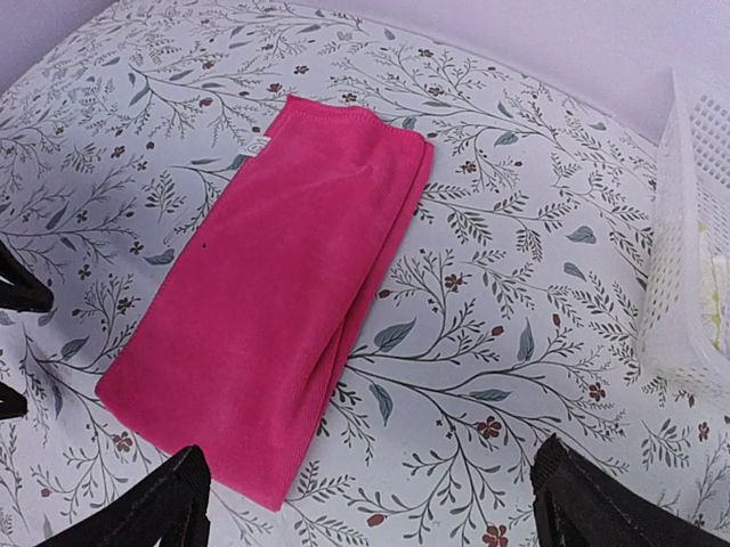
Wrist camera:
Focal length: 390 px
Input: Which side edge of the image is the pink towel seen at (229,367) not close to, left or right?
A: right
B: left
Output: A
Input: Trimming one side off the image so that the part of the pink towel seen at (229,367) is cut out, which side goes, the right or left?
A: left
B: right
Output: A
